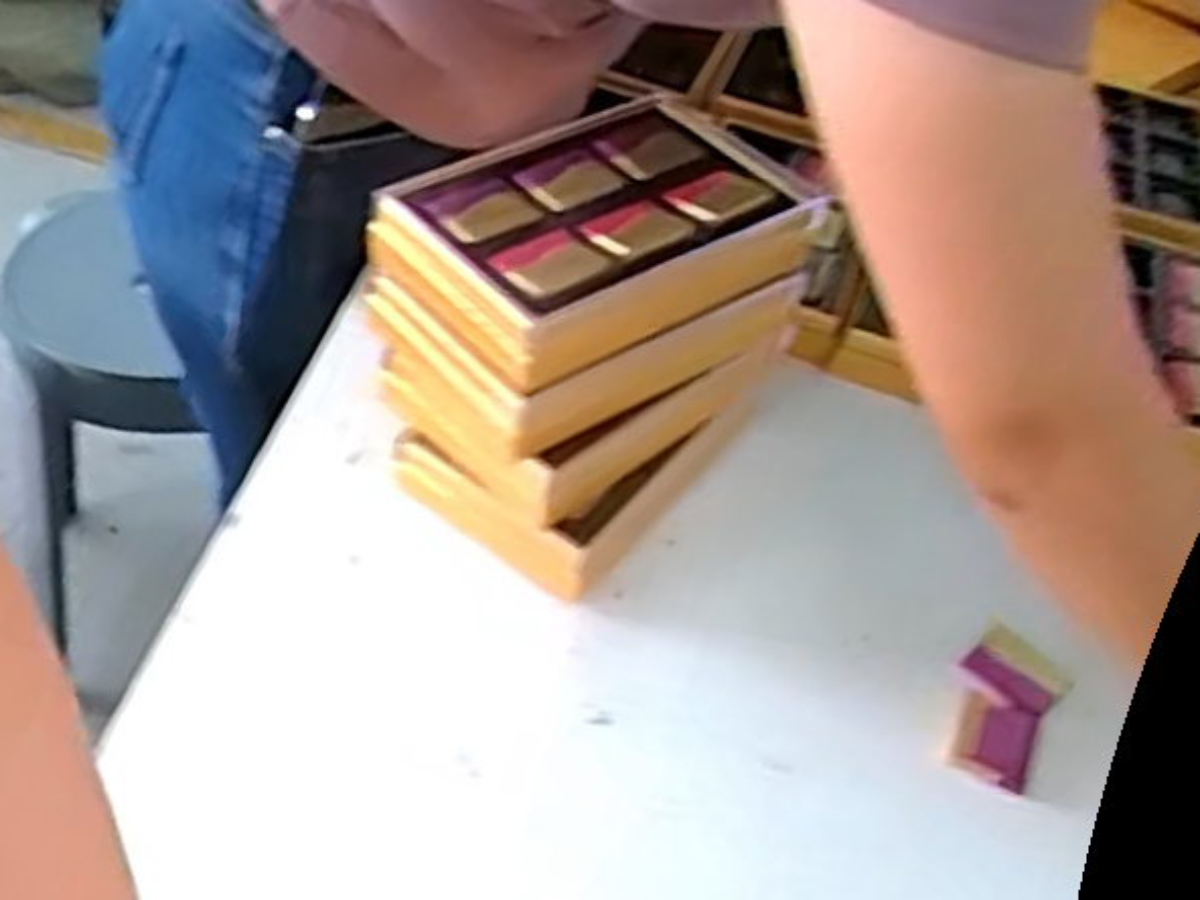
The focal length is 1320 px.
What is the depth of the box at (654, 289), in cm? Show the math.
Edges: (368, 245), (810, 220)
Real size: about 19.2 cm
Size in pixels = sqrt((810 - 368)^2 + (245 - 220)^2) = 443 px
Distance = focal length * real size / size in pixels = 1320 * 19.2 / 443 = 57.2 cm
